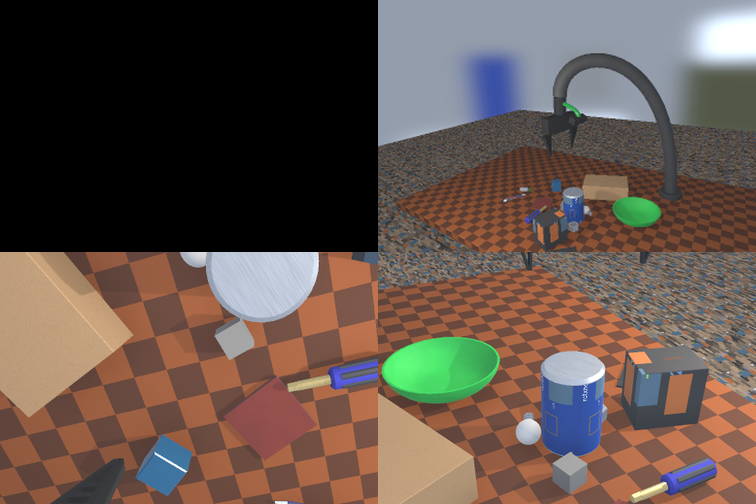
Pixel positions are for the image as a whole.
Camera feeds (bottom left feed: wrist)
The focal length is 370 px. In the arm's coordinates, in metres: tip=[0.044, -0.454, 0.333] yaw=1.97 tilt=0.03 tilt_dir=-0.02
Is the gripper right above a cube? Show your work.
Cube: at (234, 338)
Going straight down, the gripper lands at: (250, 323)
Offset right in the picture: about -0.015 m
Offset up in the picture: about -0.007 m
Picture right, in the arm's axes = (cos(yaw), sin(yaw)) = (cos(1.97), sin(1.97)) = (-0.389, 0.921)
Picture up, in the arm's axes = (-sin(yaw), cos(yaw)) = (-0.921, -0.389)
Move = offset right * picture right + offset up * picture up = -0.015 * (-0.389, 0.921) + (-0.007) * (-0.921, -0.389) = (0.012, -0.011) m
Target = tip + move = (0.044, -0.454) + (0.012, -0.011) = (0.056, -0.465) m
Distance to move = sqrt(0.012^2 + (-0.011)^2) = 0.016 m
Lined up (within 0.02 m)? 0.016 < 0.02, so yes
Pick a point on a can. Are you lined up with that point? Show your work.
Can: at (261, 262)
Going straight down, the gripper lands at: (250, 323)
Offset right in the picture: about 0.007 m
Offset up in the picture: about 0.063 m
Picture right, in the arm's axes = (cos(yaw), sin(yaw)) = (cos(1.97), sin(1.97)) = (-0.389, 0.921)
Picture up, in the arm's axes = (-sin(yaw), cos(yaw)) = (-0.921, -0.389)
Move = offset right * picture right + offset up * picture up = 0.007 * (-0.389, 0.921) + 0.063 * (-0.921, -0.389) = (-0.061, -0.018) m
Target = tip + move = (0.044, -0.454) + (-0.061, -0.018) = (-0.017, -0.472) m
Distance to move = sqrt((-0.061)^2 + (-0.018)^2) = 0.064 m
Lined up (within 0.02 m)? 0.064 >= 0.02, so no
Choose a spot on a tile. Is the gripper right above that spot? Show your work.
Tile: at (270, 418)
Going straight down, the gripper lands at: (250, 323)
Offset right in the picture: about 0.020 m
Offset up in the picture: about -0.102 m
Picture right, in the arm's axes = (cos(yaw), sin(yaw)) = (cos(1.97), sin(1.97)) = (-0.389, 0.921)
Picture up, in the arm's axes = (-sin(yaw), cos(yaw)) = (-0.921, -0.389)
Move = offset right * picture right + offset up * picture up = 0.020 * (-0.389, 0.921) + (-0.102) * (-0.921, -0.389) = (0.086, 0.058) m
Target = tip + move = (0.044, -0.454) + (0.086, 0.058) = (0.130, -0.396) m
Distance to move = sqrt(0.086^2 + 0.058^2) = 0.104 m
Lined up (within 0.02 m)? 0.104 >= 0.02, so no
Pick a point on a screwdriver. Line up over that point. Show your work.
Screwdriver: at (353, 373)
Going straight down, the gripper lands at: (250, 323)
Offset right in the picture: about 0.099 m
Offset up in the picture: about -0.046 m
Picture right, in the arm's axes = (cos(yaw), sin(yaw)) = (cos(1.97), sin(1.97)) = (-0.389, 0.921)
Picture up, in the arm's axes = (-sin(yaw), cos(yaw)) = (-0.921, -0.389)
Move = offset right * picture right + offset up * picture up = 0.099 * (-0.389, 0.921) + (-0.046) * (-0.921, -0.389) = (0.004, 0.109) m
Target = tip + move = (0.044, -0.454) + (0.004, 0.109) = (0.048, -0.345) m
Distance to move = sqrt(0.004^2 + 0.109^2) = 0.109 m
Lined up before the move (within 0.02 m)? 0.109 >= 0.02, so no
